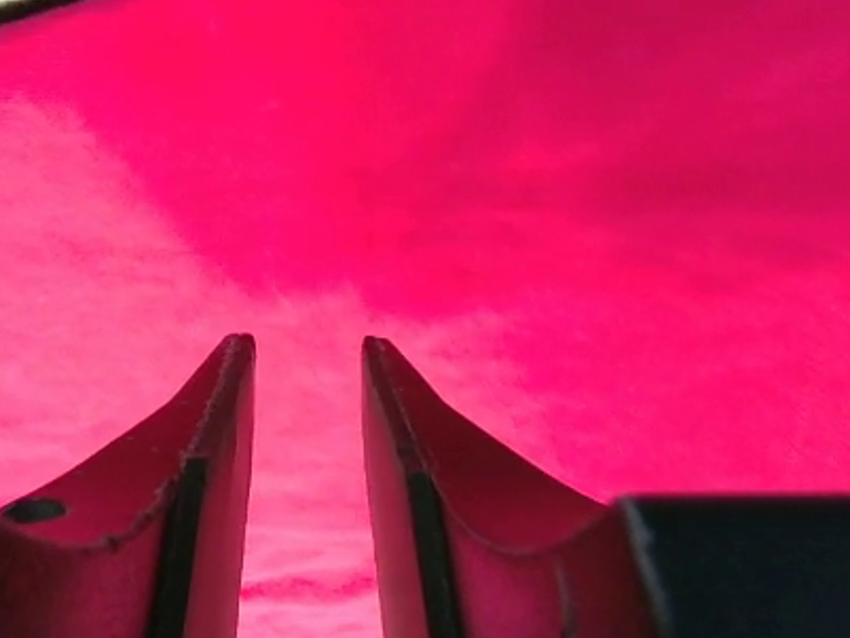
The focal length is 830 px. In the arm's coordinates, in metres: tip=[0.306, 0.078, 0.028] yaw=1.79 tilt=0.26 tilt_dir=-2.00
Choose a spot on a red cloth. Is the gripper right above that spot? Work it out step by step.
Red cloth: pixel (618, 134)
Where the gripper would land: (323, 289)
Gap right in the picture ≈ 0.046 m
Gap up in the picture ≈ 0.044 m
Picture right, in the arm's axes = (cos(yaw), sin(yaw)) = (cos(1.79), sin(1.79)) = (-0.217, 0.976)
Picture up, in the arm's axes = (-sin(yaw), cos(yaw)) = (-0.976, -0.217)
Move = gap right × picture right + gap up × picture up = 0.046 × (-0.217, 0.976) + 0.044 × (-0.976, -0.217) = (-0.053, 0.035) m
Goal = tip + move = (0.306, 0.078) + (-0.053, 0.035) = (0.253, 0.113) m
Length of the move = √((-0.053)² + 0.035²) = 0.064 m
Lined up (within 0.02 m)? 0.064 ≥ 0.02, so no
